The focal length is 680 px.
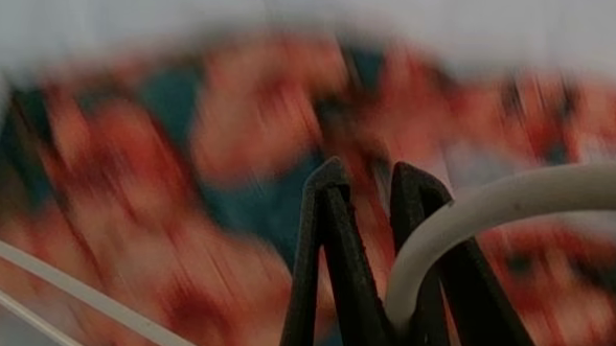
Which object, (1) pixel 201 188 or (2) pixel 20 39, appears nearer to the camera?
(1) pixel 201 188

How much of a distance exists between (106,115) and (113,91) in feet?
0.056

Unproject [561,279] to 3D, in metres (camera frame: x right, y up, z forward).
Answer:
(0.158, -0.066, 0.412)

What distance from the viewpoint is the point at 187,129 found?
1.303 ft

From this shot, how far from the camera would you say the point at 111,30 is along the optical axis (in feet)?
1.476

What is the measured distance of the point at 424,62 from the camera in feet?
1.434

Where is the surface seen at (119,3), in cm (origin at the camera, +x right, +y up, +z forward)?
(-12.3, 11.1, 45.3)

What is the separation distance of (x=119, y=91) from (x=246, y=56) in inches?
3.17

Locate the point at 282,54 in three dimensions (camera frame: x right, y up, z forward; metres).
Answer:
(-0.015, 0.070, 0.409)

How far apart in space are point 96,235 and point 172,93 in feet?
0.312

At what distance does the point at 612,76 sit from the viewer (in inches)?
19.06

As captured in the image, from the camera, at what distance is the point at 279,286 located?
35.4cm

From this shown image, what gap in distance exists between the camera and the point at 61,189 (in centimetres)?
40.6

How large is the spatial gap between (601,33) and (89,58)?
0.358 meters

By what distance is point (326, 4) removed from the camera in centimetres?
46.7

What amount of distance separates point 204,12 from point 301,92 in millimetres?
113

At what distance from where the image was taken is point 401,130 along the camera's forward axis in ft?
1.323

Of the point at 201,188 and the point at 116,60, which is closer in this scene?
the point at 201,188

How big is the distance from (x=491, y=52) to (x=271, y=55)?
0.534ft

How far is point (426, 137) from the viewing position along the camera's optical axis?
0.407 meters
